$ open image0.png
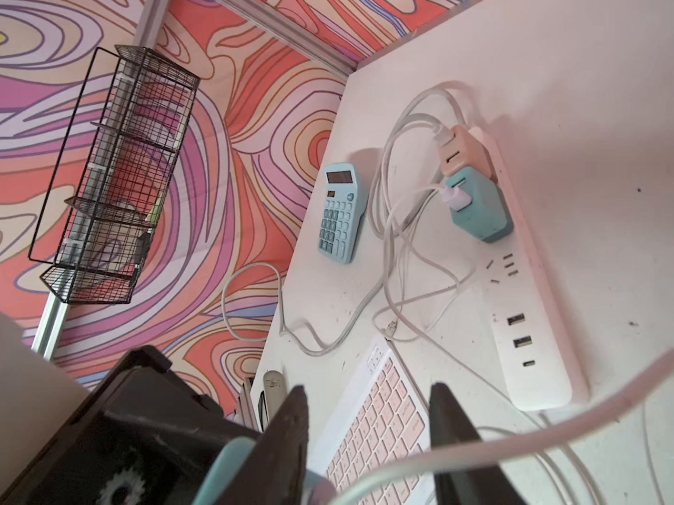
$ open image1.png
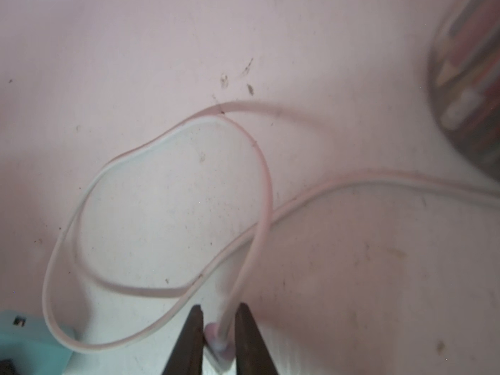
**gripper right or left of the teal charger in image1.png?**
right

